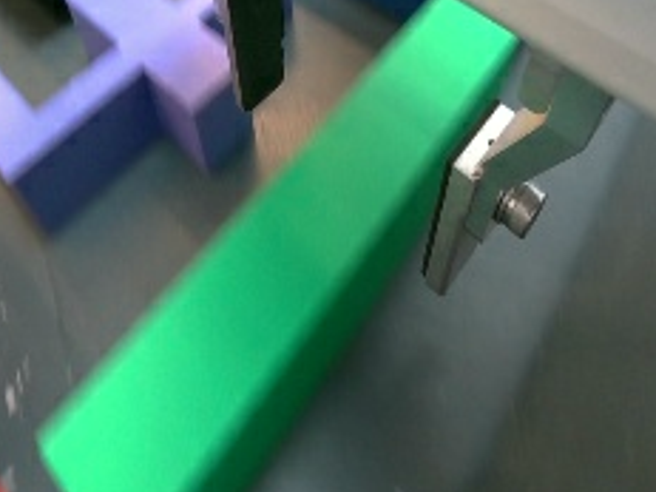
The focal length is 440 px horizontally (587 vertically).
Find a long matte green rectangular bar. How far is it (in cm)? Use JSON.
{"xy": [154, 453], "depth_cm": 11.3}
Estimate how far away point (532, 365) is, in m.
0.148
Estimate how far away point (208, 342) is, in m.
0.128
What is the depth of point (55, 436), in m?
0.116
